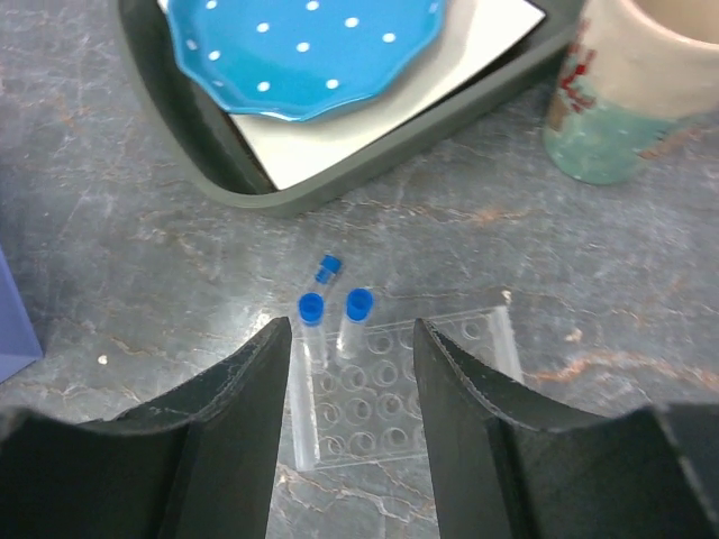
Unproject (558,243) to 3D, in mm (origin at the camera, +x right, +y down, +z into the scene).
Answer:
(134, -18, 291)

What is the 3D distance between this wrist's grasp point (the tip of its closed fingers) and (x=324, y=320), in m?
0.153

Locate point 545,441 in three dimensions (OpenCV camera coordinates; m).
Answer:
(0.021, 0.019, 0.048)

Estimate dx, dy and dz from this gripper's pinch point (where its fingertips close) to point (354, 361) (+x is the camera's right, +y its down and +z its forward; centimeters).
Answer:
(0.0, 3.9, 14.0)

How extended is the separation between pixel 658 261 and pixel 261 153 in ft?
0.885

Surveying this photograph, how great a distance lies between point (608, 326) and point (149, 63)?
368 millimetres

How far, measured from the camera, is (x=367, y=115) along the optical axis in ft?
0.971

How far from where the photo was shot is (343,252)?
1.020 ft

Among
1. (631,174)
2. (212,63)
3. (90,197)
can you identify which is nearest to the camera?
(631,174)

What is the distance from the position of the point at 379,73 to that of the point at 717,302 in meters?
0.255

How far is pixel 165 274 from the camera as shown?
32.6 cm

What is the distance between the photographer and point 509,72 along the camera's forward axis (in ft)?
0.846

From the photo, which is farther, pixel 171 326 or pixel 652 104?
pixel 171 326

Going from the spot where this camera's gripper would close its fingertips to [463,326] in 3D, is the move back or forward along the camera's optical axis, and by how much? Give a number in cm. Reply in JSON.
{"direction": "forward", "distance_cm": 13.7}

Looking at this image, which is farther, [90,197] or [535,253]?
[90,197]

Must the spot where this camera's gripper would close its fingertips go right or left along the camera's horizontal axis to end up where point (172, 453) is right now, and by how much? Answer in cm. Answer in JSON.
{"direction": "left", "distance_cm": 2.0}

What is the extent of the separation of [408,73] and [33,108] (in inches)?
13.14

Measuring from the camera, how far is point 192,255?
0.327 m

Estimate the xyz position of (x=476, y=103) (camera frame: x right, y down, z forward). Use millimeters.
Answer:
(72, -100, 262)

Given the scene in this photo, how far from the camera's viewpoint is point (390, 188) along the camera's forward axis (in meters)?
0.318

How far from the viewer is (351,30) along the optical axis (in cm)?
29.6

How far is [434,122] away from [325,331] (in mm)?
150

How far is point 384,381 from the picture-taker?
28.3 cm

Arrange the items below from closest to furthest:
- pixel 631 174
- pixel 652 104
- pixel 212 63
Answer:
pixel 652 104 → pixel 631 174 → pixel 212 63

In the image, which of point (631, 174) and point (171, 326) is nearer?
point (631, 174)

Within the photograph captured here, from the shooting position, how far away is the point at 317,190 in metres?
0.261

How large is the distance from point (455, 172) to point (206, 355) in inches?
8.60
